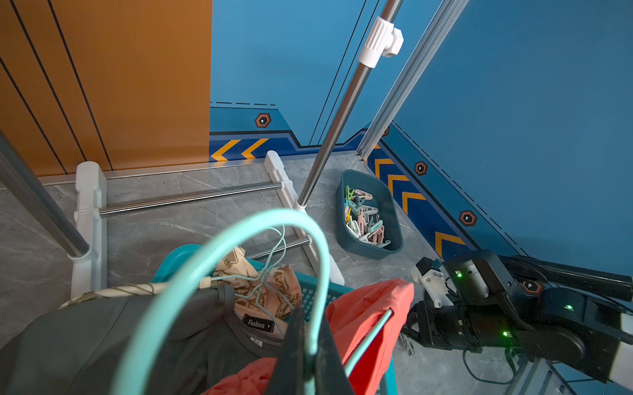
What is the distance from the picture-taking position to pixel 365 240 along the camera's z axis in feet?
1.85

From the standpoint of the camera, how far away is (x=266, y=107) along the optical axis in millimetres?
577

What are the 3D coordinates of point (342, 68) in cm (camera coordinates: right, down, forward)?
(9.0, -32.0, 60.4)

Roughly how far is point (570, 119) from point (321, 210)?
0.56 m

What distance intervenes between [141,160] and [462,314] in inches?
27.71

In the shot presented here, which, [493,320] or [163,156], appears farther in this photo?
[163,156]

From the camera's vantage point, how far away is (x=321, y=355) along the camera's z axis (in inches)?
2.67

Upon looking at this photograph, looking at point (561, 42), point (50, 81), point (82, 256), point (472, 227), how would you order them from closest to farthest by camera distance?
point (82, 256)
point (50, 81)
point (561, 42)
point (472, 227)

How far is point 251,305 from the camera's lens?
0.34 metres

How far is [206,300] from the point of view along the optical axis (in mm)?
285

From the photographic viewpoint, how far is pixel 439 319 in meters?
0.38

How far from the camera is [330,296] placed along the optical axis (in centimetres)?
37.0

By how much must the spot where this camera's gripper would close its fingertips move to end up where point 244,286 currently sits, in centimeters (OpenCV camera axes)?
(-9.8, 8.0, 23.8)

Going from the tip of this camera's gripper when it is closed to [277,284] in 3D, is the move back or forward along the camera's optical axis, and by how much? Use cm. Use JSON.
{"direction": "forward", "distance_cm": 24.8}

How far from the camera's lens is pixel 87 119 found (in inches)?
16.10

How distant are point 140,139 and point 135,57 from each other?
0.539 ft

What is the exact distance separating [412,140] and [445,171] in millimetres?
145

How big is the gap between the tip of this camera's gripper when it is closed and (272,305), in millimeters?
298

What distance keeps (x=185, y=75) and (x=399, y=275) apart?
0.64m

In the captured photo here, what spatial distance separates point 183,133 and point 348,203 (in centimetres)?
45.9

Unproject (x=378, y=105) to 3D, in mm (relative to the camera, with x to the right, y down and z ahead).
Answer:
(245, -295, 788)

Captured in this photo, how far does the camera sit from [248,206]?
54.5 cm

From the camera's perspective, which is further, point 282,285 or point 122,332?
point 282,285

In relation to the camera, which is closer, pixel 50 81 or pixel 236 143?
pixel 50 81

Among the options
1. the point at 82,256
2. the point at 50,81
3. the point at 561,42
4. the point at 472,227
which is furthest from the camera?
the point at 472,227

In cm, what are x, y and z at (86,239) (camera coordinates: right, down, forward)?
(-35.1, 6.7, 34.7)

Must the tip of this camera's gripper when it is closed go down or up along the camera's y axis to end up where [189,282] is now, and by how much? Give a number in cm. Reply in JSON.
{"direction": "up", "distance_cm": 3.5}
